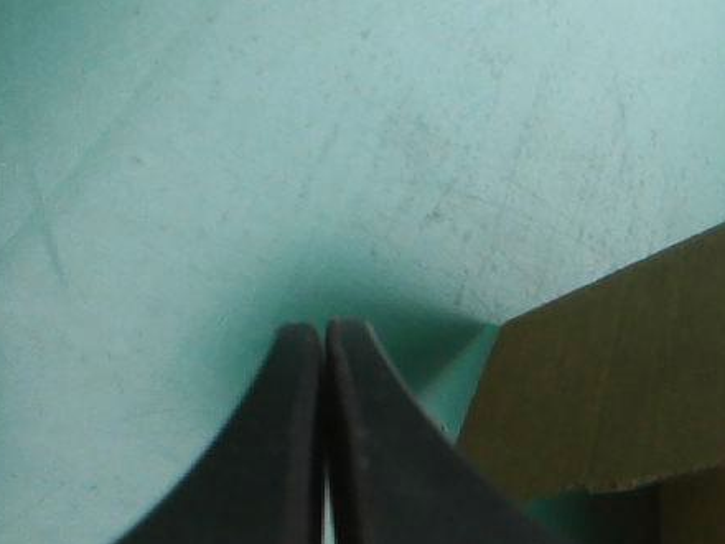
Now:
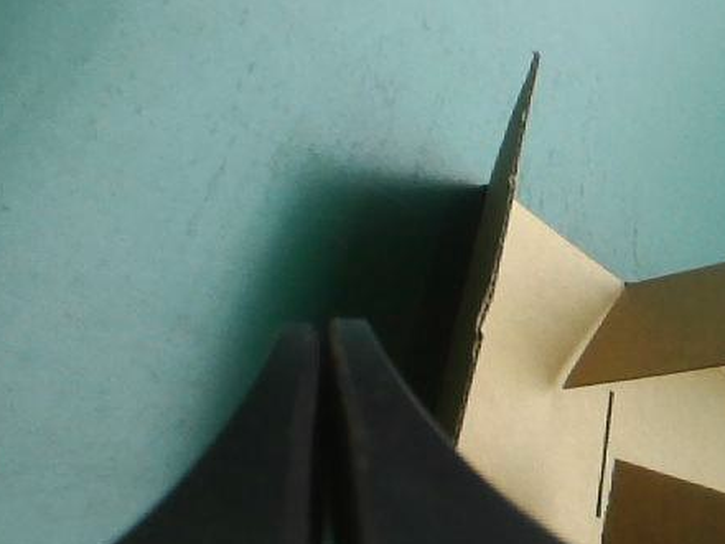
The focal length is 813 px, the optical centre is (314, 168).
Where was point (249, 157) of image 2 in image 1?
[361, 123]
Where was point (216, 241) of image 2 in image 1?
[329, 204]
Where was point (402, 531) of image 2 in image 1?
on the gripper
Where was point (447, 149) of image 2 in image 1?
[551, 124]
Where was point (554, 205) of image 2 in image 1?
[655, 186]
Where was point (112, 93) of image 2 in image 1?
[236, 54]
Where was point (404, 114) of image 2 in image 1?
[510, 87]
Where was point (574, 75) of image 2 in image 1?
[679, 54]
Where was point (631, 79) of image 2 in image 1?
out of view
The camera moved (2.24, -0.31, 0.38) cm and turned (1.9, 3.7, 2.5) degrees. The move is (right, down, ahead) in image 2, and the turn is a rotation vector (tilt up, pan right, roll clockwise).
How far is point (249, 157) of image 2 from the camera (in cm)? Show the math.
Same point in image 1: (361, 123)
Lens distortion: small
Corrected for the turn = (361, 123) rotated by (-1.9, -3.7, -2.5) degrees = (307, 149)
Parallax in x = 307 - 249 = 58 px
Pixels from centre = 307 - 314 = -7 px
Depth = (focal length · move right - pixels from centre · move ahead) / parallax = (813 · 2.24 - (-7) · 0.38) / 58 = (1821.12 - (-2.66)) / 58 = 1823.78 / 58 = 31.4 cm
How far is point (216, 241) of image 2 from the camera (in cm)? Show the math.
Same point in image 1: (329, 204)
Lens distortion: small
Corrected for the turn = (329, 204) rotated by (-1.9, -3.7, -2.5) degrees = (279, 232)
Parallax in x = 279 - 216 = 63 px
Pixels from centre = 279 - 314 = -35 px
Depth = (focal length · move right - pixels from centre · move ahead) / parallax = (813 · 2.24 - (-35) · 0.38) / 63 = (1821.12 - (-13.3)) / 63 = 1834.42 / 63 = 29.1 cm
